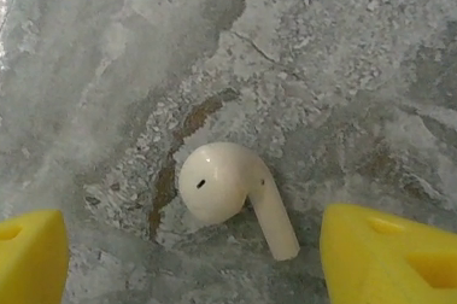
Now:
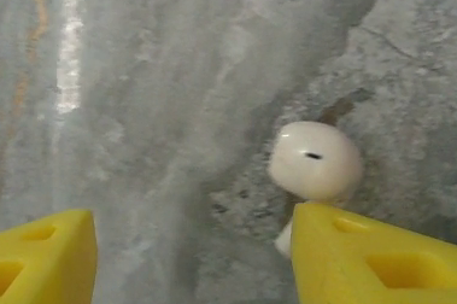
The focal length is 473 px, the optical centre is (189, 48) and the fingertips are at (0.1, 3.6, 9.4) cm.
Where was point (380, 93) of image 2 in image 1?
[245, 94]
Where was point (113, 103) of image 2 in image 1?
out of view
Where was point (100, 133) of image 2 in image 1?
out of view
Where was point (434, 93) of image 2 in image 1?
[293, 96]
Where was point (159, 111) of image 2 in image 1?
[38, 102]
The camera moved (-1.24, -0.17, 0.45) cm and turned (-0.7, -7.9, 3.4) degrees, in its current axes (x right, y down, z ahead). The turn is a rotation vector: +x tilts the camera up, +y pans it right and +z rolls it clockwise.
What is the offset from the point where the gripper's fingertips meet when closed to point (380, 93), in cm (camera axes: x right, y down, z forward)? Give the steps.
In image 1: (245, 94)
Lens distortion: small
Corrected for the turn = (245, 94) rotated by (0.7, 7.9, -3.4) degrees = (315, 84)
Shift in x = 315 - 380 = -65 px
Pixels from centre = 315 - 189 = 126 px
Depth = (focal length * move right - pixels from centre * move ahead) / shift = (473 * (-1.24) - 126 * 0.45) / (-65) = (-586.52 - 56.7) / (-65) = -643.22 / (-65) = 9.9 cm
Right of the camera = (x - centre x) * depth / focal length = (380 - 189) * 9.9 / 473 = 4.0 cm
Down from the camera = (y - centre y) * depth / focal length = (93 - 48) * 9.9 / 473 = 0.9 cm
Offset = (right, down, depth) - fingertips = (4.0, 0.9, 9.9) - (0.1, 3.6, 9.4) = (3.9, -2.7, 0.5) cm
Between the fingers? no
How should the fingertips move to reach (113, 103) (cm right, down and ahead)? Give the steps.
In image 1: out of view, so can't triangulate
Depth by eye ≈ 11.4 cm
Right of the camera = (x - centre x) * depth / focal length = (113 - 189) * 11.4 / 473 = -1.8 cm
Down from the camera = (y - centre y) * depth / focal length = (103 - 48) * 11.4 / 473 = 1.3 cm
Offset = (right, down, depth) - fingertips = (-1.8, 1.3, 11.4) - (0.1, 3.6, 9.4) = (-1.9, -2.3, 2.0) cm
Between the fingers? no
